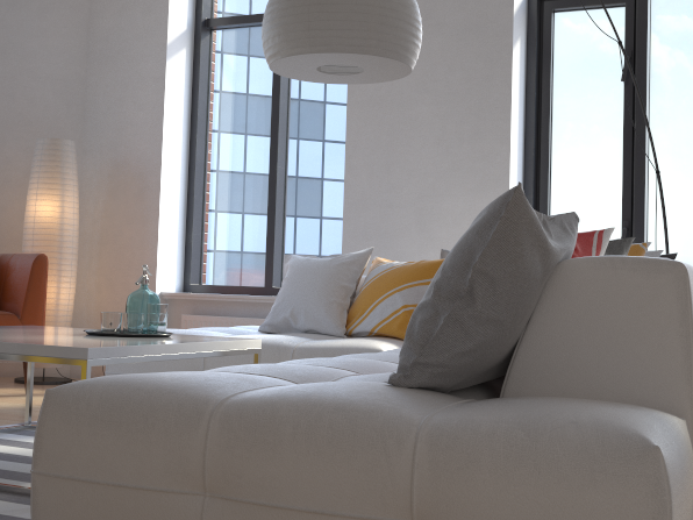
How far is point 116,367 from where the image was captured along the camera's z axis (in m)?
4.58

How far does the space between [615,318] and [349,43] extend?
172cm

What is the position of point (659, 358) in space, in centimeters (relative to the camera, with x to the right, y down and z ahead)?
(63, 20, 215)

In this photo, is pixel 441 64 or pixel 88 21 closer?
pixel 441 64

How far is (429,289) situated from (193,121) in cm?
505

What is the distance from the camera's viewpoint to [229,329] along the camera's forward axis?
16.3 ft

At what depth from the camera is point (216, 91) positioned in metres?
7.10

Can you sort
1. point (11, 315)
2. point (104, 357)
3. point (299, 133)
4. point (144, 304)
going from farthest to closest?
1. point (299, 133)
2. point (11, 315)
3. point (144, 304)
4. point (104, 357)

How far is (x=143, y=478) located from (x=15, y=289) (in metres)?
4.02

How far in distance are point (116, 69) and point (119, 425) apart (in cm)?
522

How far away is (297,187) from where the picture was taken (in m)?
6.83

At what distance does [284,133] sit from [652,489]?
5406 millimetres

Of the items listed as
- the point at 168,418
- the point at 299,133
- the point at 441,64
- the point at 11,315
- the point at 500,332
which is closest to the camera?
the point at 168,418

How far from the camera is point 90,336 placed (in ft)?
11.6

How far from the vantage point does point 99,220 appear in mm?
6865

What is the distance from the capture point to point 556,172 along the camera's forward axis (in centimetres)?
620

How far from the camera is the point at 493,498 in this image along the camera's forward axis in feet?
5.69

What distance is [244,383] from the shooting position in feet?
7.16

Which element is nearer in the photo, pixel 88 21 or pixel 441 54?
pixel 441 54

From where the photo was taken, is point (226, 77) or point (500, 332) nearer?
point (500, 332)

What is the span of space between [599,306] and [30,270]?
4.15 meters

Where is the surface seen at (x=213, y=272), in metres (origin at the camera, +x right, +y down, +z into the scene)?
(-0.92, 0.09, 7.05)

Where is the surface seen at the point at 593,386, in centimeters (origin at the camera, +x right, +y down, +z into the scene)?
(51, 26, 219)
